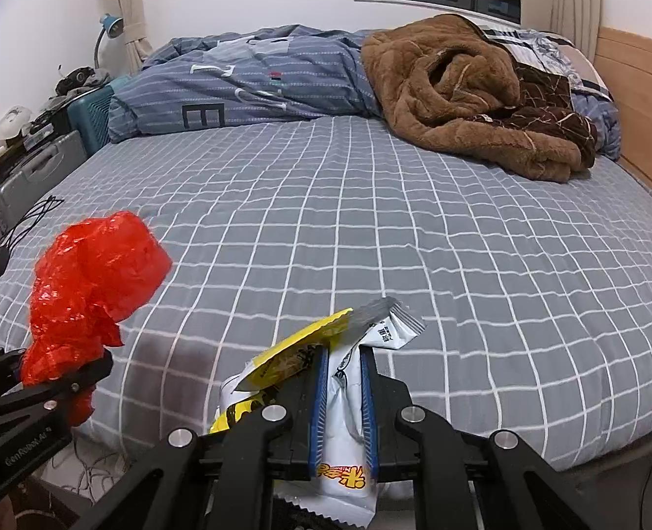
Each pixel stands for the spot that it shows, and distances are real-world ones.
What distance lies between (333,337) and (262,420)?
0.05 m

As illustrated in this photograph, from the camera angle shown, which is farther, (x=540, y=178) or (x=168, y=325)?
(x=540, y=178)

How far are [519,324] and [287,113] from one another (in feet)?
2.70

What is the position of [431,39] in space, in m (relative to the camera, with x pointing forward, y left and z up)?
(0.661, -0.292, 0.667)

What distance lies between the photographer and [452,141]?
58.4 cm

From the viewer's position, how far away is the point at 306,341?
0.353ft

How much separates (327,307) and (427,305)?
0.10 m

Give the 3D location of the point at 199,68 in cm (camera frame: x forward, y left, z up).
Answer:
(77.1, 41.8, 63.9)

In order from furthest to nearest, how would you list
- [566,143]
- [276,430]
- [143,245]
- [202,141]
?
[202,141], [566,143], [143,245], [276,430]

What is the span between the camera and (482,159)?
22.70 inches

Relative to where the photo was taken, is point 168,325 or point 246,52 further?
point 246,52

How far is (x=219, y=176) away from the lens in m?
0.54

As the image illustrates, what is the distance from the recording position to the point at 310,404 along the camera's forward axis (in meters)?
0.08

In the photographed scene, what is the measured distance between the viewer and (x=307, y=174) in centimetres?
51.4

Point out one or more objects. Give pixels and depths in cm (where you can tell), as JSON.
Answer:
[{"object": "bed", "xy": [437, 237], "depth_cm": 36.8}, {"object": "grey suitcase", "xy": [30, 178]}]

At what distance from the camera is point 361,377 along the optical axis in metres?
0.10

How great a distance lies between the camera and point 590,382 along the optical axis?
19.2 centimetres

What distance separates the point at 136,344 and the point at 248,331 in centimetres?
12.3
